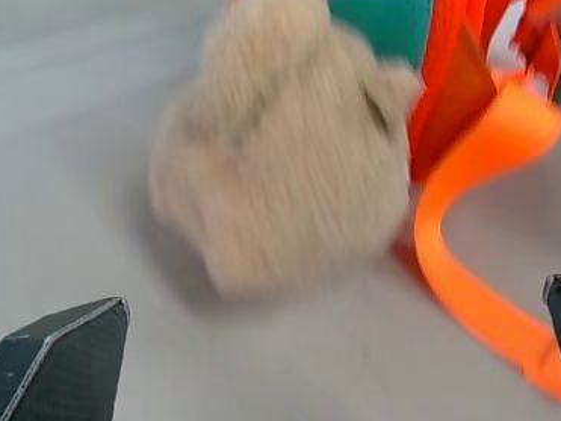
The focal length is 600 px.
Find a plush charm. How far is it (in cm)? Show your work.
Position in the image: (278, 171)
Edges: (219, 289), (357, 35)
Size in pixels = sqrt((357 - 219)**2 + (289 - 35)**2) = 289 px
Physical size ~ 7.8 cm
Distance = focal length * physical size / size in pixels = 600 * 7.8 / 289 = 16.2 cm
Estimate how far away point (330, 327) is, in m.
0.19
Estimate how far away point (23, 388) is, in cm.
6.6
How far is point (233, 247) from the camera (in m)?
0.16
